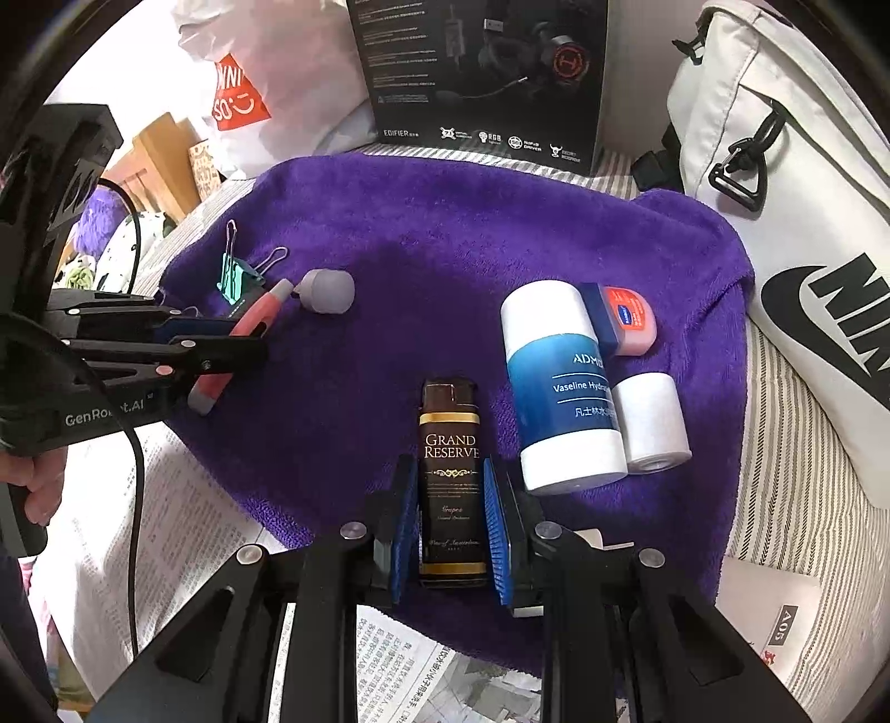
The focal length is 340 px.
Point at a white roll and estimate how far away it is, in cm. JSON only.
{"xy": [647, 402], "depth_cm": 10.6}
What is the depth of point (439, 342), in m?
0.158
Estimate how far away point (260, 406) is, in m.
0.151
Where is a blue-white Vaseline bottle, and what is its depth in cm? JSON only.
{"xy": [570, 437], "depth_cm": 9.7}
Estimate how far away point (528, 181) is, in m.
0.168
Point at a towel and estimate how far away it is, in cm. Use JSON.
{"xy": [437, 242], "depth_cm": 19.0}
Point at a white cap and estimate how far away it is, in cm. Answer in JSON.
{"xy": [539, 310], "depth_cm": 11.8}
